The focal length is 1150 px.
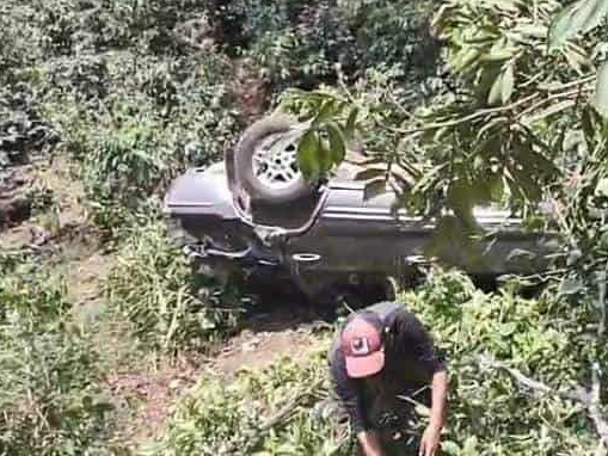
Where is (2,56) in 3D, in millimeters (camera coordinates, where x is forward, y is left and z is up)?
(9973, 2517, 1448)

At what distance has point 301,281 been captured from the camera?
19.4ft

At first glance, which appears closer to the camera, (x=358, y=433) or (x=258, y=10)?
(x=358, y=433)

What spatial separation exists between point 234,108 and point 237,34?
4.10 ft

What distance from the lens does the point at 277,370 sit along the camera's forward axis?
4.56 meters

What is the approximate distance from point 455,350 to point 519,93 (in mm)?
1534

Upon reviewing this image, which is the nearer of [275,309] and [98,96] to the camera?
[275,309]

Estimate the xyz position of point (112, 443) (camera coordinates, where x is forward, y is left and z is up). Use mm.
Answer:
(4835, 773, -880)

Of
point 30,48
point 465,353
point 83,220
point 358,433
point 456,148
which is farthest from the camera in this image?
point 30,48

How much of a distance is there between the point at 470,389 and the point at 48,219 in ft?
15.5

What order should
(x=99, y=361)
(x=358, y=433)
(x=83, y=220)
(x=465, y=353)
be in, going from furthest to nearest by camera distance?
(x=83, y=220)
(x=99, y=361)
(x=465, y=353)
(x=358, y=433)

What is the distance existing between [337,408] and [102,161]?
3951 mm

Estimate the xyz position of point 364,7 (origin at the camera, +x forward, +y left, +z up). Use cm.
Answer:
(859, -46, 166)

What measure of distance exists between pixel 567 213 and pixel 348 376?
1186 mm

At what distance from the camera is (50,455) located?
4419mm

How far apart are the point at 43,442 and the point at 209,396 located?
0.63 m

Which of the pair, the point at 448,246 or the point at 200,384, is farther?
the point at 200,384

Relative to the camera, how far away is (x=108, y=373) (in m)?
5.79

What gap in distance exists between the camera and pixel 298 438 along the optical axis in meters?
3.92

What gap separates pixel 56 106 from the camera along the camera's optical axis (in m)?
9.04

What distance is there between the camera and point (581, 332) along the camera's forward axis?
4.15 metres

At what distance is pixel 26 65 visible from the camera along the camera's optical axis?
32.4 feet

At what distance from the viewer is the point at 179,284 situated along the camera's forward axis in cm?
622
